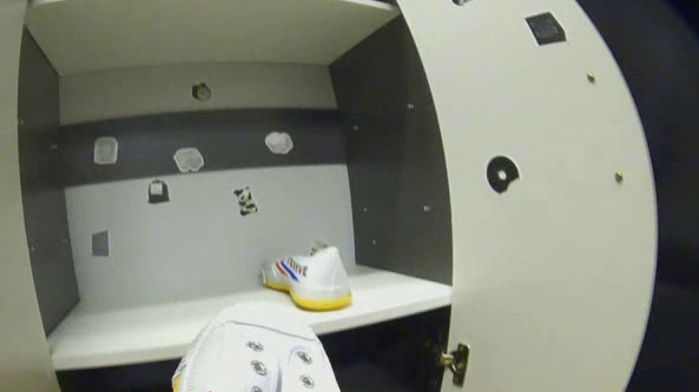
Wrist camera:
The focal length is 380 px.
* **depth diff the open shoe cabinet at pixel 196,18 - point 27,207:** 174mm
